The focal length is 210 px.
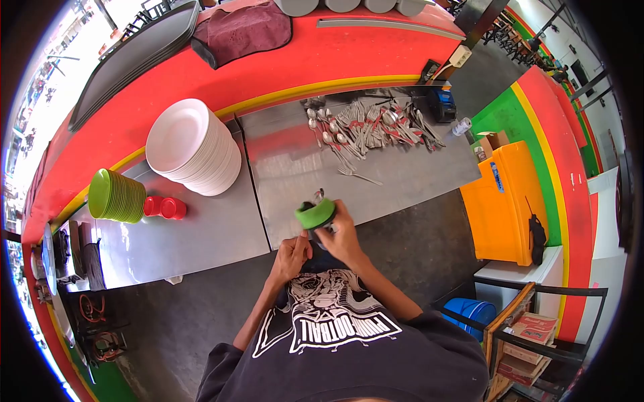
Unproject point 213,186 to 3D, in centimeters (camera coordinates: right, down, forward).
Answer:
(-34.3, -4.8, 59.7)

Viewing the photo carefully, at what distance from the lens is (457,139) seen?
2.573 ft

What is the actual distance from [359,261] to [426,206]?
1.42m

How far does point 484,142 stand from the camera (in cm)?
139.4

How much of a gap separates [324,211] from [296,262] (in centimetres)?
11.8

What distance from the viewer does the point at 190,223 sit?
65.3 cm

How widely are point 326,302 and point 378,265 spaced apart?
3.991ft

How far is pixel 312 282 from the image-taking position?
1.464ft

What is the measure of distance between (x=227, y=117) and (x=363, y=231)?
3.976ft

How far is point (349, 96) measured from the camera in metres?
0.79

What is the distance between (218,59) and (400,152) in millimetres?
734

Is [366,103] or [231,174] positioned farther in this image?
[366,103]

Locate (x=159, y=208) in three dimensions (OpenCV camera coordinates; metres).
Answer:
(-0.542, 0.023, 0.540)

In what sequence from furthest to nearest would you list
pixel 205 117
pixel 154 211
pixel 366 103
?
pixel 366 103
pixel 154 211
pixel 205 117

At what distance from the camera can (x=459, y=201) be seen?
160.0 centimetres

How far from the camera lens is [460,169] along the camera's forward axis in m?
0.78

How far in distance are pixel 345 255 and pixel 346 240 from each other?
0.110 ft

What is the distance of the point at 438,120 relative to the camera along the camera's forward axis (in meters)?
0.79

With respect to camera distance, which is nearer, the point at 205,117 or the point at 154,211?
the point at 205,117

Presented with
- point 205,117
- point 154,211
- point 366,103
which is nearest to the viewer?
point 205,117

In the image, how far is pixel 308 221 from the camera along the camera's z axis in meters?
0.38

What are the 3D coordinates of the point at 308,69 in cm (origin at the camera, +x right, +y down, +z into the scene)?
(-3.8, -43.2, 57.0)
